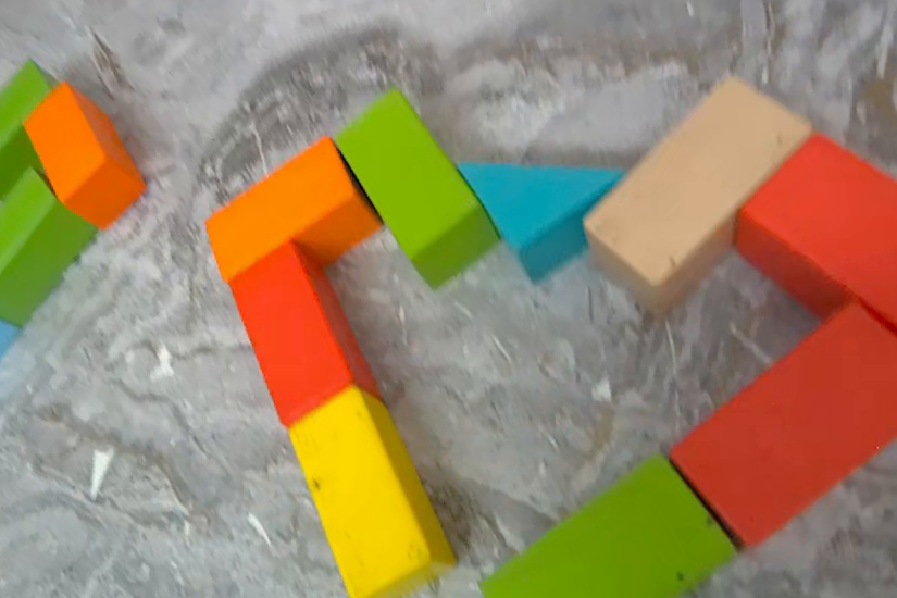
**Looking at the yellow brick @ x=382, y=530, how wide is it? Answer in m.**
Somewhere near 0.032 meters.

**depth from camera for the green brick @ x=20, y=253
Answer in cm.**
Roughly 33.4 centimeters.

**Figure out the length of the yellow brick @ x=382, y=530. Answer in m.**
close to 0.061 meters

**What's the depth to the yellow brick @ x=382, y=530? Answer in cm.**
Its depth is about 22.3 centimeters.

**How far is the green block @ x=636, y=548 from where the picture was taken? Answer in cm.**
I'd say 19.3 centimeters.

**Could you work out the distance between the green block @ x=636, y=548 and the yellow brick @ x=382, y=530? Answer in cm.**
Around 7.3 centimeters.

